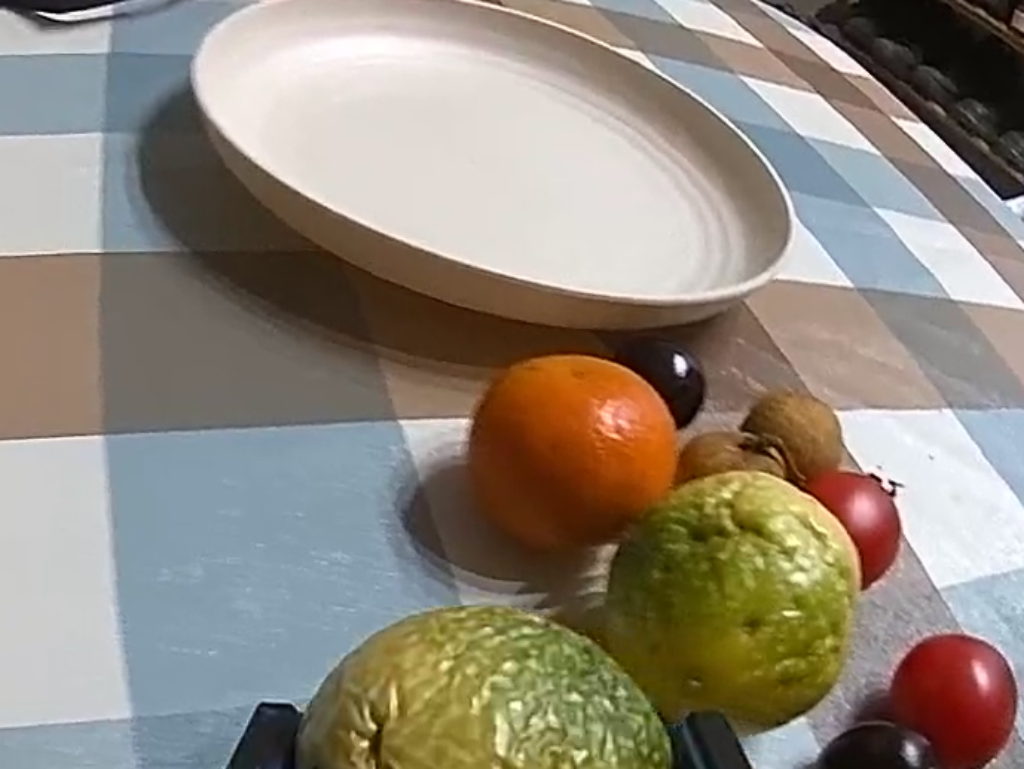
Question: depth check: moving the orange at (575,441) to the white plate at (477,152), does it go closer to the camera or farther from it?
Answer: Farther

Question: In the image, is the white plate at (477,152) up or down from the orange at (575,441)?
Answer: Up

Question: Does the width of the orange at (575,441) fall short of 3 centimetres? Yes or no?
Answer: No

